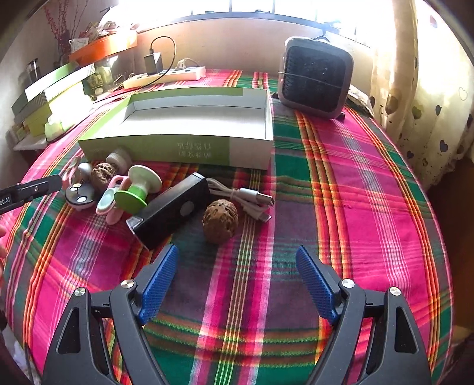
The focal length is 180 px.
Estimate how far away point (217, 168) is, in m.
0.174
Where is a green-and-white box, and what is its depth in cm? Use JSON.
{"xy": [224, 126], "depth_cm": 22.4}
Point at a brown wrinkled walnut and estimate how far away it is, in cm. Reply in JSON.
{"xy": [221, 218], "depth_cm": 10.9}
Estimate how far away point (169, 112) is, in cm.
25.3
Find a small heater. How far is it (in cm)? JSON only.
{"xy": [315, 76], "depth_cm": 20.9}
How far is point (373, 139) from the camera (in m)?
0.240
